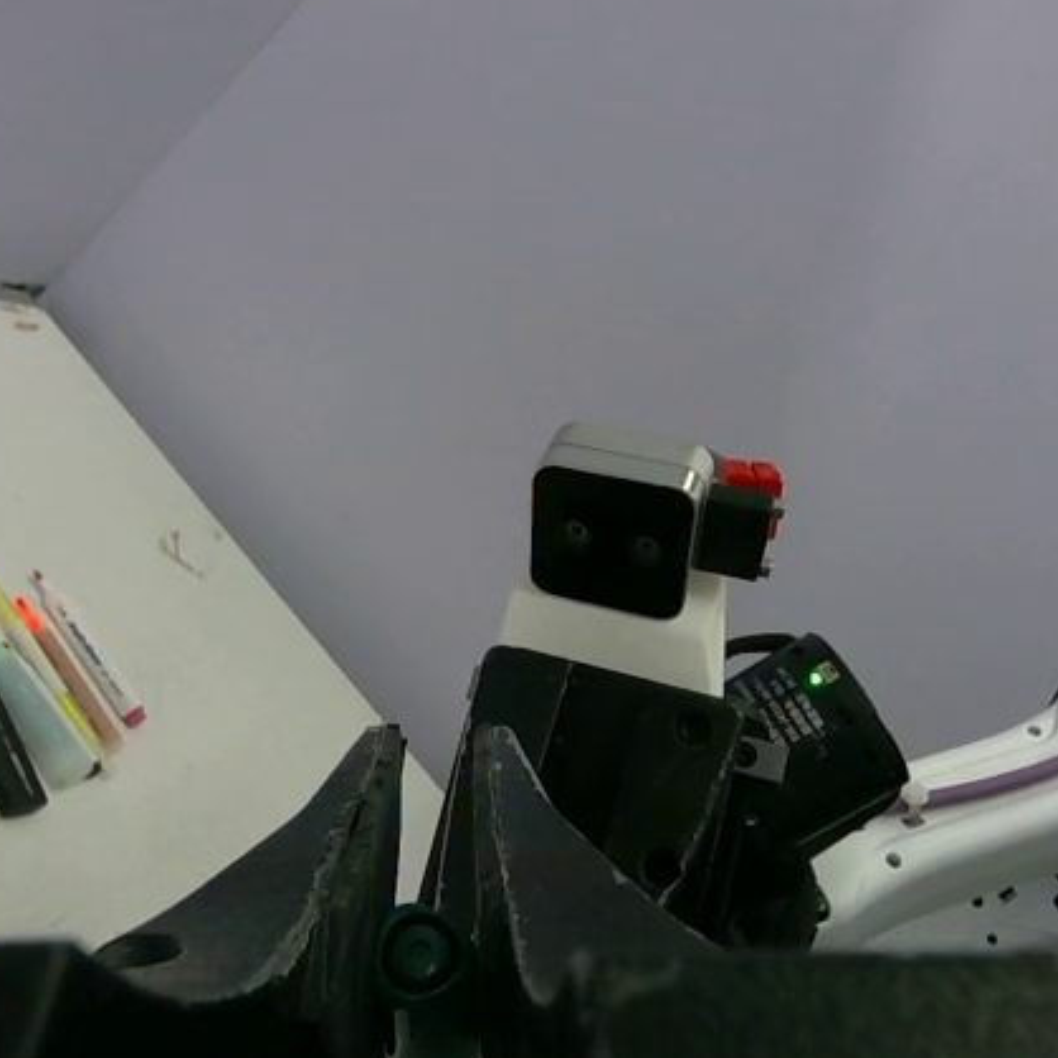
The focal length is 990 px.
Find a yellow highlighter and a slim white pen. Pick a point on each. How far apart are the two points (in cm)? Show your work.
Yellow highlighter: at (16, 631), depth ~ 53.8 cm
Slim white pen: at (112, 682), depth ~ 57.1 cm
Difference across the image ~ 5.1 cm
Depth difference = 57.1 - 53.8 = 3.3 cm
Straight-line distance = sqrt(difference across the image**2 + depth difference**2) = sqrt(5.1**2 + 3.3**2) = 6.1 cm
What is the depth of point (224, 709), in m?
0.655
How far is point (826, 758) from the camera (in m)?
0.310
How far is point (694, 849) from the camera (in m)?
0.209
